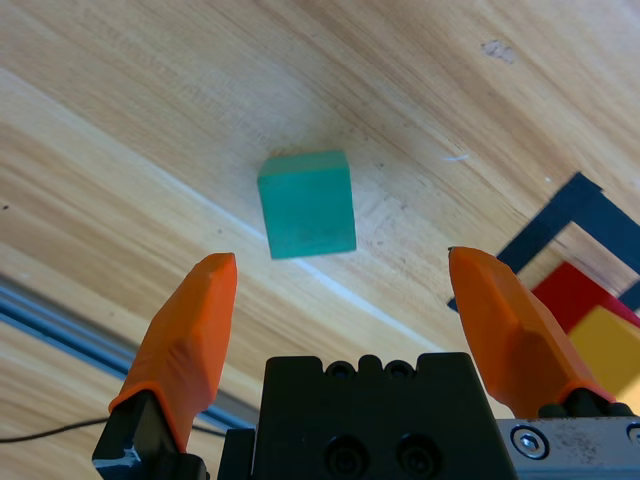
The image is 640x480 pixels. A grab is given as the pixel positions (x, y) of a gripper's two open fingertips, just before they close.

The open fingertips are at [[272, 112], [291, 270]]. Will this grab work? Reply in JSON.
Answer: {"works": true}

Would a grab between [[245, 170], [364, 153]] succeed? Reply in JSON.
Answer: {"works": true}

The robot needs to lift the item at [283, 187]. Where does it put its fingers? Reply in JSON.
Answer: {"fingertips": [[249, 202], [371, 189]]}

